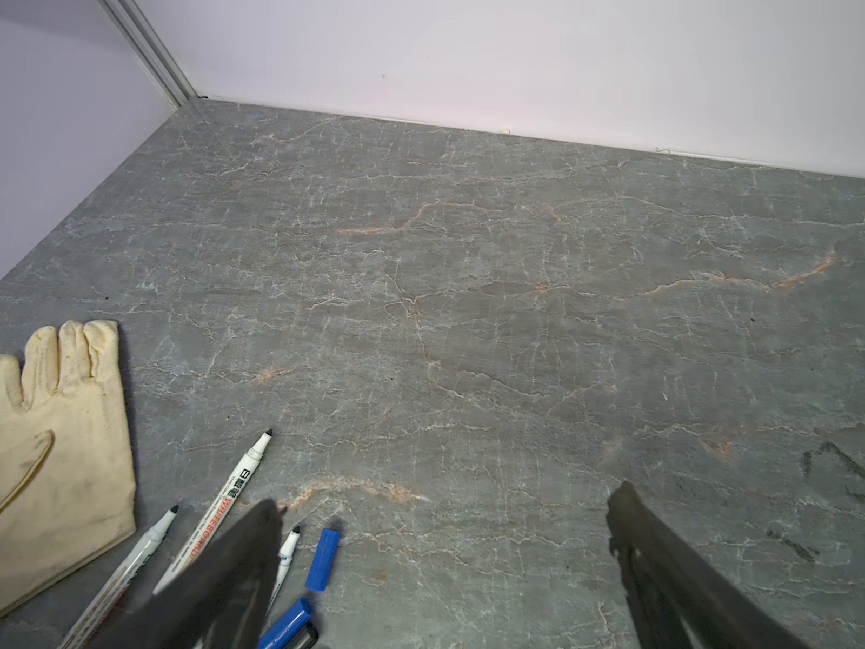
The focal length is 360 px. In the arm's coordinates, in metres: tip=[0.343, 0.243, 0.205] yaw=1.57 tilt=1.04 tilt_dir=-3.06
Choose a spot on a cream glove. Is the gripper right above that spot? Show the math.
Cream glove: pixel (50, 481)
Spot straight below the gripper: (482, 543)
Gap right in the picture ≈ -0.365 m
Gap up in the picture ≈ 0.048 m
Picture right, in the arm's axes = (cos(yaw), sin(yaw)) = (cos(1.57), sin(1.57)) = (0.001, 1.000)
Picture up, in the arm's axes = (-sin(yaw), cos(yaw)) = (-1.000, 0.001)
Move = gap right * picture right + gap up * picture up = -0.365 * (0.001, 1.000) + 0.048 * (-1.000, 0.001) = (-0.048, -0.365) m
Target = tip + move = (0.343, 0.243) + (-0.048, -0.365) = (0.295, -0.122) m
Distance to move = sqrt((-0.048)^2 + (-0.365)^2) = 0.368 m
Lined up (within 0.02 m)? 0.368 >= 0.02, so no
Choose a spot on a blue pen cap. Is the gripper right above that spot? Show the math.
Blue pen cap: pixel (320, 569)
Spot straight below the gripper: (482, 543)
Gap right in the picture ≈ -0.112 m
Gap up in the picture ≈ -0.013 m
Picture right, in the arm's axes = (cos(yaw), sin(yaw)) = (cos(1.57), sin(1.57)) = (0.001, 1.000)
Picture up, in the arm's axes = (-sin(yaw), cos(yaw)) = (-1.000, 0.001)
Move = gap right * picture right + gap up * picture up = -0.112 * (0.001, 1.000) + (-0.013) * (-1.000, 0.001) = (0.013, -0.112) m
Target = tip + move = (0.343, 0.243) + (0.013, -0.112) = (0.356, 0.131) m
Distance to move = sqrt(0.013^2 + (-0.112)^2) = 0.113 m
Lined up (within 0.02 m)? 0.113 >= 0.02, so no
